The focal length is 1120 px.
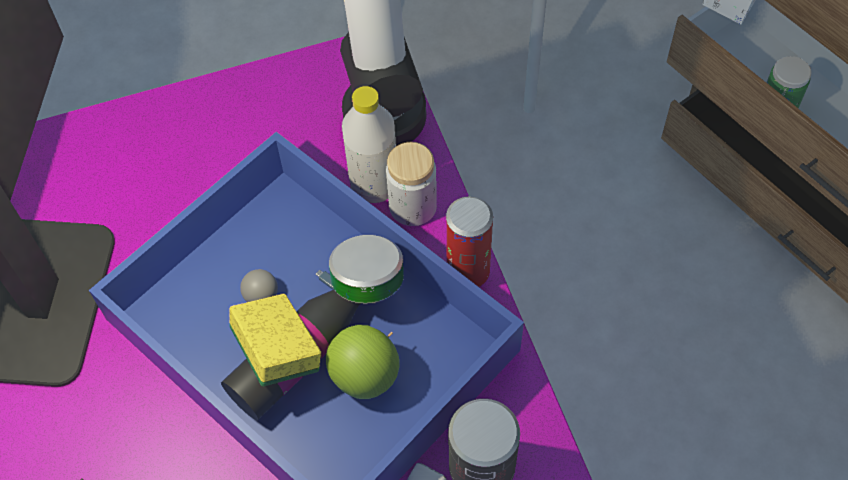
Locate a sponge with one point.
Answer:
[274, 339]

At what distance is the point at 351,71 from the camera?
1.394 meters

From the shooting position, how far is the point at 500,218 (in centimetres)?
250.8

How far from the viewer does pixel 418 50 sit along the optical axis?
2.759 metres

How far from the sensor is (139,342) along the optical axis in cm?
129.1

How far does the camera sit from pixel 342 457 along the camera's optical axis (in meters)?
1.261

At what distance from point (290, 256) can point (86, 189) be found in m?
0.291

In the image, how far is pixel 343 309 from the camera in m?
1.301

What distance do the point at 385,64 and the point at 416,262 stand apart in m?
0.243

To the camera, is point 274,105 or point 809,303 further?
point 809,303

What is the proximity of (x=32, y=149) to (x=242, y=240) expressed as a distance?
1.069 ft

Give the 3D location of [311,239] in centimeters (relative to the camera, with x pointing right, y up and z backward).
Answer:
(-14.1, 0.1, -140.7)

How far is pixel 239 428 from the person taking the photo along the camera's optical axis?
1.204 m

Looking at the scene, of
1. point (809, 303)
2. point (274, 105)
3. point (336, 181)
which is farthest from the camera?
point (809, 303)

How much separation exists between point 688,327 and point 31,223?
4.680 ft

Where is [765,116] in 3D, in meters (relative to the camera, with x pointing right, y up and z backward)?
(0.649, 0.235, -2.138)

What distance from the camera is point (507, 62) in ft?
8.971
